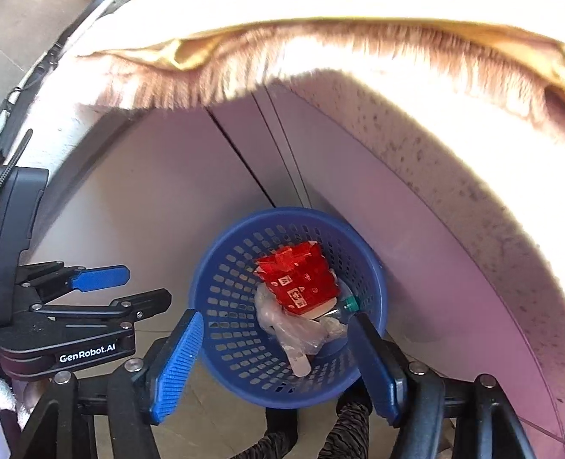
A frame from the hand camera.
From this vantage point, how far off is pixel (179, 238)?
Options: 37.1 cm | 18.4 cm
37.1 cm
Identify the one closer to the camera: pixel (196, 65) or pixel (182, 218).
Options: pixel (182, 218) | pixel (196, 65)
pixel (196, 65)
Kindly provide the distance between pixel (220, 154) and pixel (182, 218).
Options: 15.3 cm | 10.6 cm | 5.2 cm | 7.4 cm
10.6 cm
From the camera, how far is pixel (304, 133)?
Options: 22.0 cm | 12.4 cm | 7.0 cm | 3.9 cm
22.0 cm
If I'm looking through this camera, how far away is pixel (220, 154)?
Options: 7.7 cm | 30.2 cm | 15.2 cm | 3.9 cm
30.2 cm
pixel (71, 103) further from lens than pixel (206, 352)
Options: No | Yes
No
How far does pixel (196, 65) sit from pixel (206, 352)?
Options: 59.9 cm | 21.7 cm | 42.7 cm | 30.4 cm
30.4 cm
